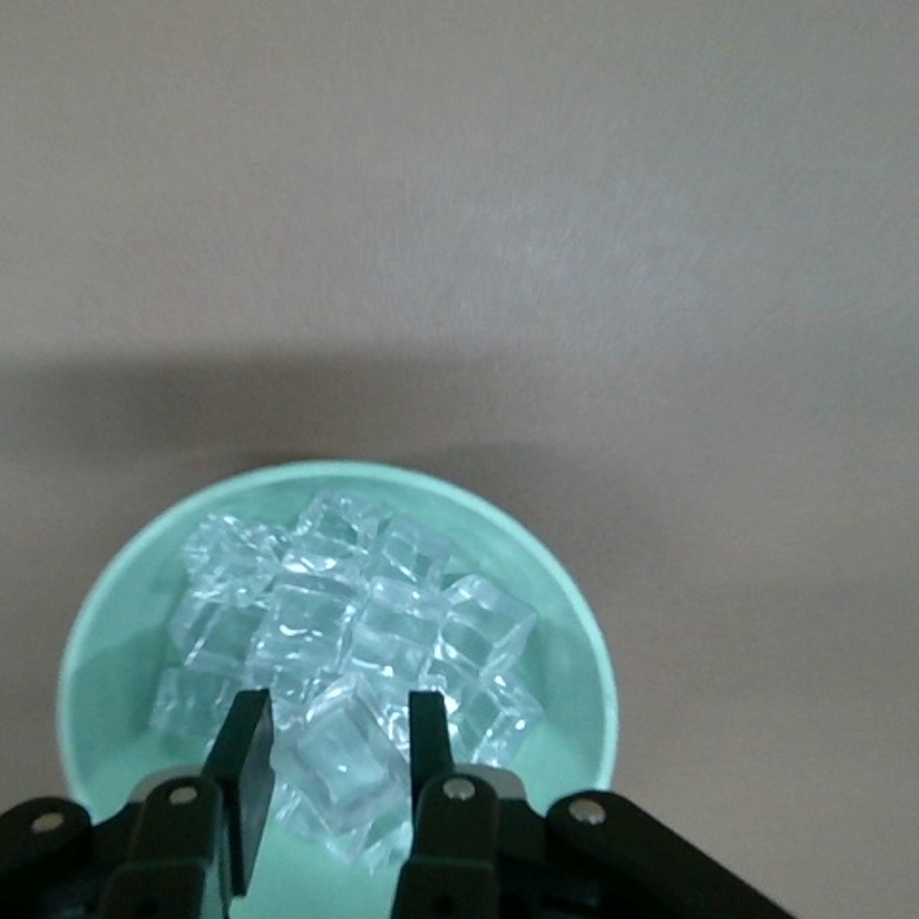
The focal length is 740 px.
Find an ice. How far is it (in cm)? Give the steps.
Pixel: (487, 627)
Opposite edges: (450, 611), (523, 645)
Size in pixels = sqrt((523 - 450)^2 + (645 - 611)^2) = 81 px
Real size ≈ 2.2 cm
Depth = focal length * real size / size in pixels = 740 * 2.2 / 81 = 20.1 cm
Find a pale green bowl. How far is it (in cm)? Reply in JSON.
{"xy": [117, 642], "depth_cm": 19.0}
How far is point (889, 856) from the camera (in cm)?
24.2
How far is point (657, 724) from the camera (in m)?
0.235
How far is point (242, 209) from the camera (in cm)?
21.0
